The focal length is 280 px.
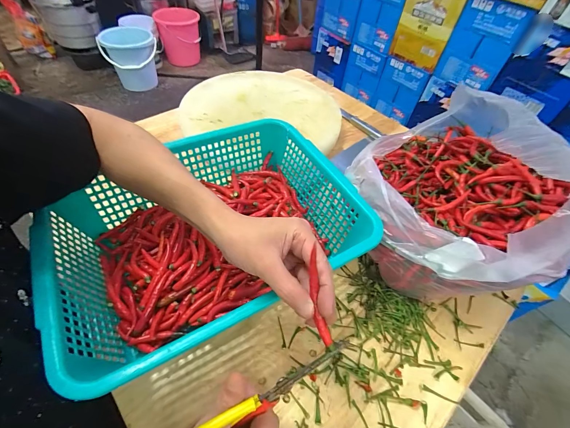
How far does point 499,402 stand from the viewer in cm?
101.6

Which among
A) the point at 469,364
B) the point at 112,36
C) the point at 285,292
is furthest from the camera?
the point at 112,36

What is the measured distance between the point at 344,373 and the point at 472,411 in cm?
70.8

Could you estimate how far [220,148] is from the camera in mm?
482

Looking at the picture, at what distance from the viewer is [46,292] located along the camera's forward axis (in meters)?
0.285

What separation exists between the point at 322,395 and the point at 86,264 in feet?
1.143

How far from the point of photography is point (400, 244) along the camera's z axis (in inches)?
14.06

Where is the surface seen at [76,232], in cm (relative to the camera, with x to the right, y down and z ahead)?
(-29.1, 2.5, 39.1)

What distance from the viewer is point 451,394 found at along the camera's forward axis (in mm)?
355

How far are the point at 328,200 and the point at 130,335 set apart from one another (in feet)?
1.077

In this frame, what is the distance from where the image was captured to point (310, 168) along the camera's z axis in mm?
464

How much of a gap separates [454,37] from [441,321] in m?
1.130

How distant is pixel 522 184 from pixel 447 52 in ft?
3.103

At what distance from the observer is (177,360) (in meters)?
0.356

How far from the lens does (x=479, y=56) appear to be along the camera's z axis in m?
1.043

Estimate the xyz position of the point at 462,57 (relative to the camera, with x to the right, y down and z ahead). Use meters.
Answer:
(0.682, -0.603, 1.080)

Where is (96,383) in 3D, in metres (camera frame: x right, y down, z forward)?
(-0.161, 0.145, 0.241)

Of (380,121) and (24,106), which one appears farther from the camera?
(380,121)

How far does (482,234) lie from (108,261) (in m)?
0.540

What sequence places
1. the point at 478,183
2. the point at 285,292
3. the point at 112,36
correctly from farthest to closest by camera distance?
1. the point at 112,36
2. the point at 478,183
3. the point at 285,292

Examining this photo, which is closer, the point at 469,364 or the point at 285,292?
the point at 285,292

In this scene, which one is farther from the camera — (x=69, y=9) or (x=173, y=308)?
(x=69, y=9)

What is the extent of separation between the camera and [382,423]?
0.330 m
